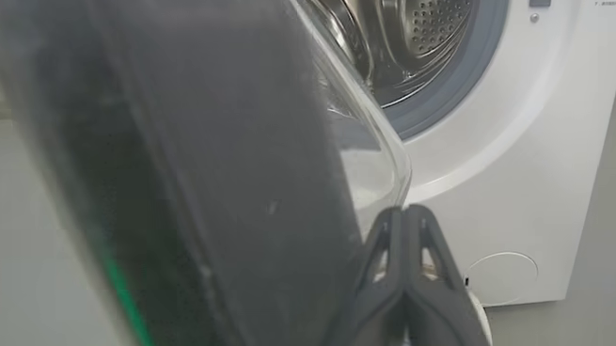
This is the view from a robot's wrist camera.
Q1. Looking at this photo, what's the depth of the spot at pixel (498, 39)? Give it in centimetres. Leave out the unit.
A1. 44.2

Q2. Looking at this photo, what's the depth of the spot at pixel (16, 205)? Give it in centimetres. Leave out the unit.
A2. 107.7

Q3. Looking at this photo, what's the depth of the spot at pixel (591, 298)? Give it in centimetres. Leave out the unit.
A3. 64.3

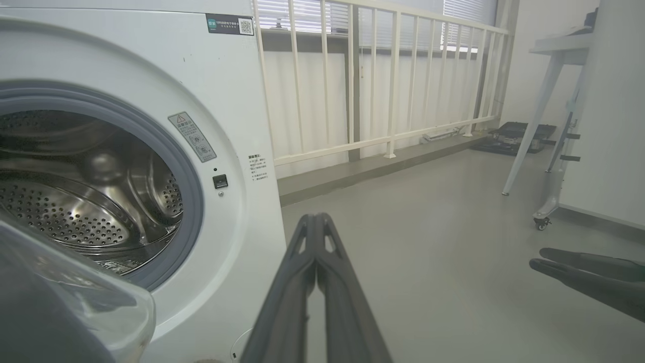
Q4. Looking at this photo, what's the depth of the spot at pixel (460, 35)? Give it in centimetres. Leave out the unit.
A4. 159.6

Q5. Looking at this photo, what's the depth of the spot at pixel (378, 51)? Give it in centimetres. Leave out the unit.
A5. 137.7

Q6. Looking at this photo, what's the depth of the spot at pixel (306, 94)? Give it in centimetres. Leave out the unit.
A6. 135.0

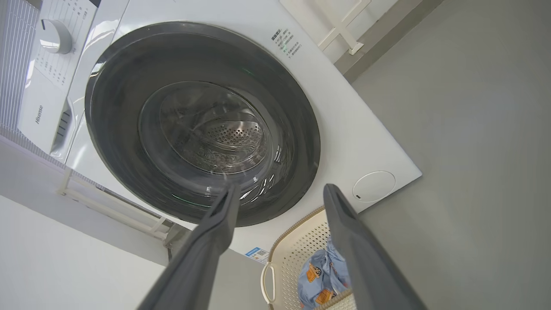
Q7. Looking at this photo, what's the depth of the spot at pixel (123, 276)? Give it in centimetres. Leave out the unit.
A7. 129.5

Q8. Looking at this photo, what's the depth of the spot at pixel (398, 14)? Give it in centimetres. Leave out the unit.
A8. 98.3

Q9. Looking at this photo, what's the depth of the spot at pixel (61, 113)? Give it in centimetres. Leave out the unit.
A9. 43.0

